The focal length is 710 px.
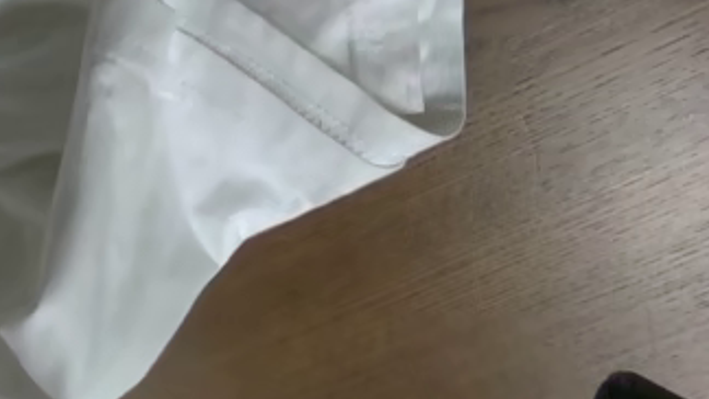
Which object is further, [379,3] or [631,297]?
[631,297]

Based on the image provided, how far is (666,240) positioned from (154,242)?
18.2cm

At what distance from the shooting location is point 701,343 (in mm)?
299

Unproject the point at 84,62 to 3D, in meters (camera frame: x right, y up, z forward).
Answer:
(-0.080, 0.040, 0.198)

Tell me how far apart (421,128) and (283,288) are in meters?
0.08

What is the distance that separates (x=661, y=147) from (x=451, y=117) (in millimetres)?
75

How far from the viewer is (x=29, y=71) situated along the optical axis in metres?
0.21

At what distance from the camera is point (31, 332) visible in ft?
0.68

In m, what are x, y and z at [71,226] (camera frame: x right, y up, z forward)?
(-0.085, -0.008, 0.204)

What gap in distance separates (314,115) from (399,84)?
2.9 centimetres

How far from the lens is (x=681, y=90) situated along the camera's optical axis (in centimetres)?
24.6

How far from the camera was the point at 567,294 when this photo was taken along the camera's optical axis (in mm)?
280

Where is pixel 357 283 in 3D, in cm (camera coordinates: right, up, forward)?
(0.0, -3.0, 26.6)

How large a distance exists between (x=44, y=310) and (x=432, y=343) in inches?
5.74

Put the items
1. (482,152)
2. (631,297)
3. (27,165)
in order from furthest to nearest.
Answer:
(631,297)
(482,152)
(27,165)

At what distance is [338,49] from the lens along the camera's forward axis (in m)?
0.22

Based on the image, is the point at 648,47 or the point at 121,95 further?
the point at 648,47

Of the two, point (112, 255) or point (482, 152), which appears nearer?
point (112, 255)

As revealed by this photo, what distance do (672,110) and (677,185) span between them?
29 mm

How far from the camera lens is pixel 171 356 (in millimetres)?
271

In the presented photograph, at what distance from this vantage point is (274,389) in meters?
0.28

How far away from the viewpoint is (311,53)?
0.22 meters

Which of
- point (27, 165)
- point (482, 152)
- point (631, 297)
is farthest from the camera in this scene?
point (631, 297)
